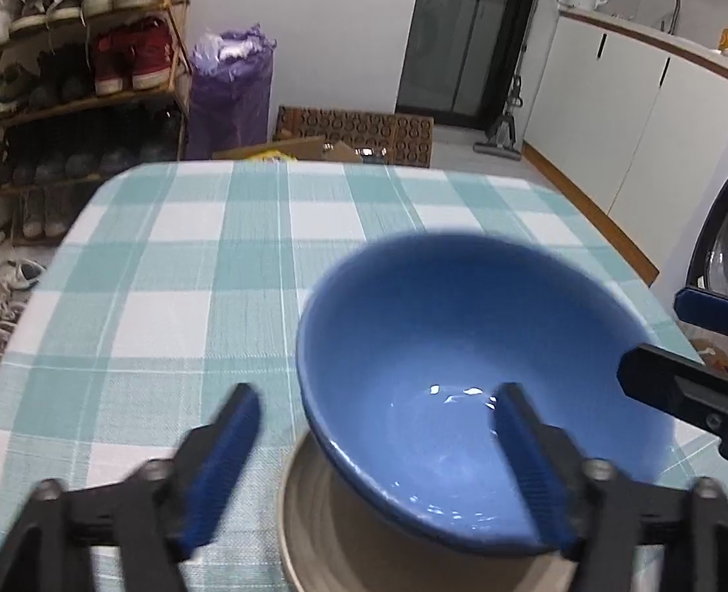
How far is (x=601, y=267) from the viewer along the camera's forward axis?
17.75 inches

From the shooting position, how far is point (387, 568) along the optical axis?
0.17 meters

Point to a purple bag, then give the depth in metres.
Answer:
(233, 96), 0.774 metres

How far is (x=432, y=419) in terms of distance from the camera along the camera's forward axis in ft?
0.67

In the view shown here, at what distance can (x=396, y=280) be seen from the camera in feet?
0.70

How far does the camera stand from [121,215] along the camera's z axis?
391 mm

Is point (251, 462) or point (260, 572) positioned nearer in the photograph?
point (260, 572)

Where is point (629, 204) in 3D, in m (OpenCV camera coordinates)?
(1.046, -0.356, 1.312)

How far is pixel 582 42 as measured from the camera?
55.01 inches

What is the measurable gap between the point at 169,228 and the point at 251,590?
0.35m

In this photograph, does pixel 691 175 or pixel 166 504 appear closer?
pixel 166 504

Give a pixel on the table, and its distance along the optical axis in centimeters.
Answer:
(197, 267), 34.8 centimeters

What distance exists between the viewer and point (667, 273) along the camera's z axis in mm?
1047

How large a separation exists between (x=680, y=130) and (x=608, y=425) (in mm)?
1441

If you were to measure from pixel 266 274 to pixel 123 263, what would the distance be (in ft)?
0.47

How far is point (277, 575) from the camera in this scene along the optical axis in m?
0.17

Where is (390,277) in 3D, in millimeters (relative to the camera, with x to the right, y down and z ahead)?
(14, -10, 212)

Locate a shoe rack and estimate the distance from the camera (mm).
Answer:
(72, 43), 698 mm

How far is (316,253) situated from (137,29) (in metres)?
0.81

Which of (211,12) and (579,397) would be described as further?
(211,12)
